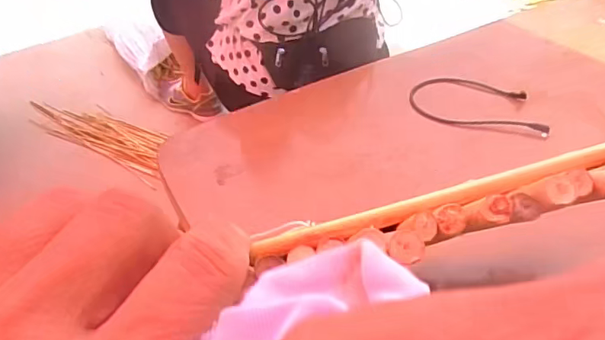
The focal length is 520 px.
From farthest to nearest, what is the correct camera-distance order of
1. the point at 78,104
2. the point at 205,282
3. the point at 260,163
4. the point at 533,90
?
the point at 78,104, the point at 533,90, the point at 260,163, the point at 205,282

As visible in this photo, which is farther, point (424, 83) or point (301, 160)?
point (424, 83)

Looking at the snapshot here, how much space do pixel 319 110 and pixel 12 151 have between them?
1036mm

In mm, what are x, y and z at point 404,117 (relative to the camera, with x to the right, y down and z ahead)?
(178, -91, 903)

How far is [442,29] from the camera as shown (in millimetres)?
1921

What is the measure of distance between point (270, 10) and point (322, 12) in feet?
0.357

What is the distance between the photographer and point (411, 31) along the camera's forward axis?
6.308 ft

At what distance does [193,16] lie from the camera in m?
1.219

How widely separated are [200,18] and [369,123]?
0.540 metres

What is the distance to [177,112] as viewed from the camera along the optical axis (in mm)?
1602

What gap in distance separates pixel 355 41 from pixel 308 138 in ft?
1.144

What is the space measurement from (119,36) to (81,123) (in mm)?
385

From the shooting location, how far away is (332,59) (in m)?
1.103

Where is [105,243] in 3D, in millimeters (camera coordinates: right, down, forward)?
(-47, 17, 123)

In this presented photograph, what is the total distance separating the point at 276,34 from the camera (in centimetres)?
105.4

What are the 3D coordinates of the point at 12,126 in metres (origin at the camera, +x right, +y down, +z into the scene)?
(-0.875, -0.132, 1.560)

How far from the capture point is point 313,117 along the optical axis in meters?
0.920

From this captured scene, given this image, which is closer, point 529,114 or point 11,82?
point 529,114

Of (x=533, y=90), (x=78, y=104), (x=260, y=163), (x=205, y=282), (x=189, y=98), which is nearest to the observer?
(x=205, y=282)

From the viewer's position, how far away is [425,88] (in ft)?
3.106

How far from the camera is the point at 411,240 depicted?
0.136 m

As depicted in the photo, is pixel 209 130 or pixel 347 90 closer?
pixel 209 130

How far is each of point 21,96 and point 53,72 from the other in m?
0.160
